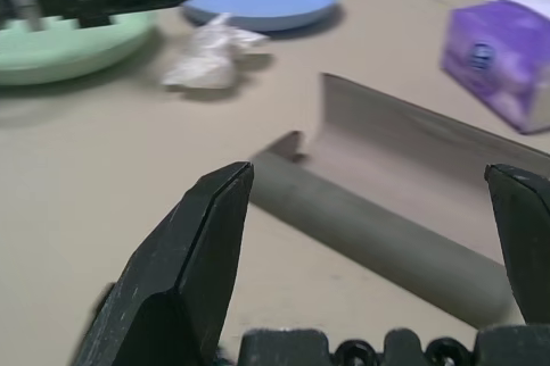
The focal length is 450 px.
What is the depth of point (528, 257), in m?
0.098
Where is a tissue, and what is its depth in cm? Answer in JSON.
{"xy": [219, 43], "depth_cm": 35.2}
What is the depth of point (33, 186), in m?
0.258
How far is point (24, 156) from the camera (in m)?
0.279
